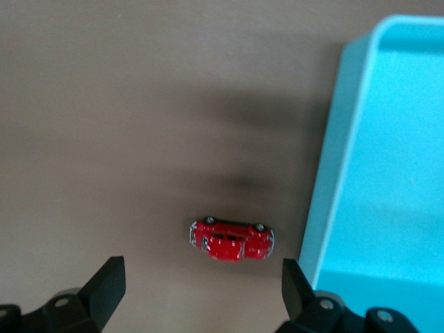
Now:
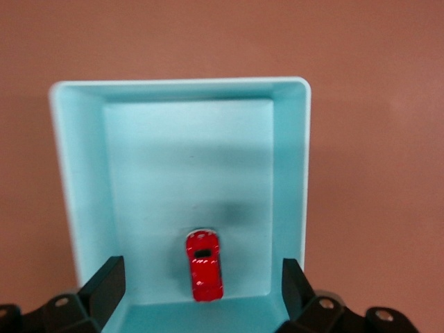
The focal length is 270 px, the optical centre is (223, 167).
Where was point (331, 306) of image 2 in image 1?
on the gripper
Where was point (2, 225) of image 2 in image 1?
[201, 168]
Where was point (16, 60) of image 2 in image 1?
out of view
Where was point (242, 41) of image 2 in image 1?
out of view
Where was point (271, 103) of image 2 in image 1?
out of view
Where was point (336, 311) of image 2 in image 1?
on the gripper
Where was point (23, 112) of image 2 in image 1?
[252, 48]
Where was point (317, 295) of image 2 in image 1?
on the gripper
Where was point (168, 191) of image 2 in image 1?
[386, 158]
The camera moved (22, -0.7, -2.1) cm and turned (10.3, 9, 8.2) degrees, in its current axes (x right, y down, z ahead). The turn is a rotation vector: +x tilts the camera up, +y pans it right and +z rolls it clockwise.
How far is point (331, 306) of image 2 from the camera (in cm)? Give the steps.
In image 1: it moves with the camera, so can't triangulate
Depth by eye ≈ 10.2 cm
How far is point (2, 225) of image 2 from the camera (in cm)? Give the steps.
In image 1: (201, 168)
Lens distortion: small
Corrected for the turn = (201, 168) rotated by (-10.3, -9, -8.2) degrees = (161, 224)
Shift in x = 161 − 2 = 159 px
Pixels from centre = 161 − 223 = -62 px
Depth = (focal length × move right − pixels from centre × move ahead) / shift = (270 × 22 − (-62) × (-2.1)) / 159 = (5940 − 130.2) / 159 = 5809.8 / 159 = 36.5 cm
